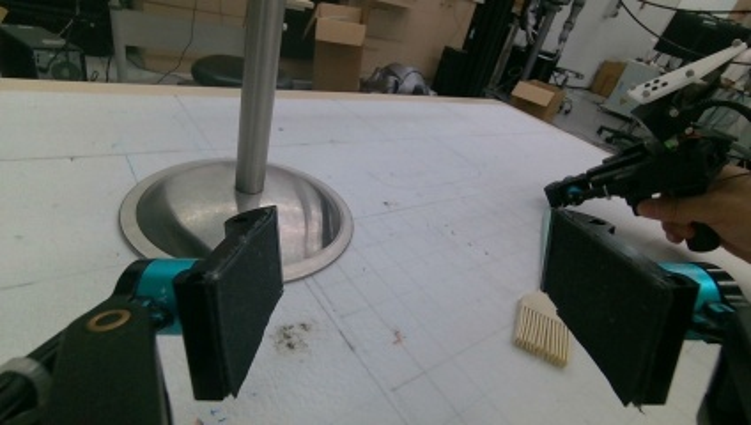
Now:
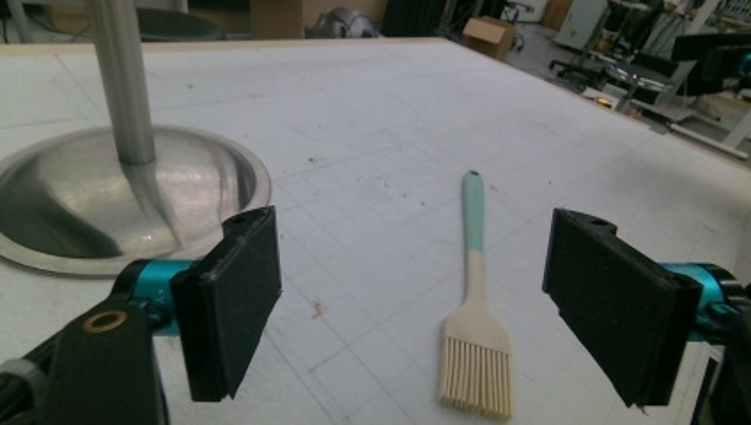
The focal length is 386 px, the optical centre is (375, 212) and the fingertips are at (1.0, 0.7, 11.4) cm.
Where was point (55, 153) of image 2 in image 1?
[186, 176]
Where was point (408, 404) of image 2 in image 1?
out of view
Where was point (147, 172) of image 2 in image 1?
[254, 201]
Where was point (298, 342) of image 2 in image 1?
[382, 363]
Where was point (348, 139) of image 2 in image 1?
[417, 187]
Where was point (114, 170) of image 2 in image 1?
[230, 197]
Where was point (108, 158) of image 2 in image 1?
[227, 186]
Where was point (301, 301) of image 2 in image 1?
[383, 328]
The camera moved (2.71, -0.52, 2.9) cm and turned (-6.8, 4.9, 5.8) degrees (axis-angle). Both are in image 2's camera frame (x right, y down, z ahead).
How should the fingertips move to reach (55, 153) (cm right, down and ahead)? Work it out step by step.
In image 1: (186, 176)
Lens distortion: small
Without the rotation = (186, 176) rotated by (6.8, -4.9, -5.8) degrees = (134, 149)
Shift in x = 134 - 55 = 79 px
Pixels from centre = 134 - 375 = -241 px
Depth = (focal length × move right - pixels from centre × move ahead) / shift = (386 × 2.71 - (-241) × 2.9) / 79 = (1046.06 - (-698.9)) / 79 = 1744.96 / 79 = 22.1 cm
Right of the camera ≈ -18.5 cm
Down from the camera ≈ -3.4 cm
From the fingertips = (right, down, depth) - fingertips = (-18.5, -3.4, 22.1) - (1.0, 0.7, 11.4) = (-19.5, -4.1, 10.7) cm
Is that point where the fingertips would close? no
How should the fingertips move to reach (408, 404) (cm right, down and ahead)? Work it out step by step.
In image 1: out of view, so can't triangulate
Depth by eye ≈ 15.7 cm
Right of the camera = (x - centre x) × depth / focal length = (408 - 375) × 15.7 / 386 = 1.3 cm
Down from the camera = (y - centre y) × depth / focal length = (404 - 212) × 15.7 / 386 = 7.8 cm
From the fingertips = (right, down, depth) - fingertips = (1.3, 7.8, 15.7) - (1.0, 0.7, 11.4) = (0.3, 7.1, 4.3) cm
Is that point where the fingertips would close? no
